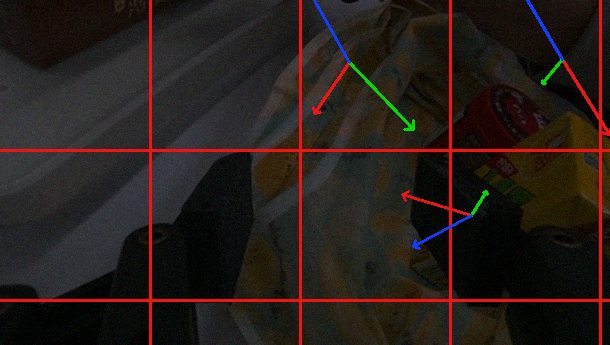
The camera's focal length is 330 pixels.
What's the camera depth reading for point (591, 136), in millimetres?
About 163 mm.

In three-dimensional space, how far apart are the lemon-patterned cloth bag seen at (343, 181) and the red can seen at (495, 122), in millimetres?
About 122 mm.

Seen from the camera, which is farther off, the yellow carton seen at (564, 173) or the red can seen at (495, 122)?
The red can.

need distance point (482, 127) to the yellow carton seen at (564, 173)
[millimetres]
About 73 mm.

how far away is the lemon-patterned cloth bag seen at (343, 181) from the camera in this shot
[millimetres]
About 151 mm.

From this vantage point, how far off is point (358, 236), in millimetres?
About 135 mm.

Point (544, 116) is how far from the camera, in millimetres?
About 231 mm.

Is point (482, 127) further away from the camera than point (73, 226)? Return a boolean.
True

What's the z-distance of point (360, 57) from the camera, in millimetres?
About 235 mm.

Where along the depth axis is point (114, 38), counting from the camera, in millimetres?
About 214 mm.

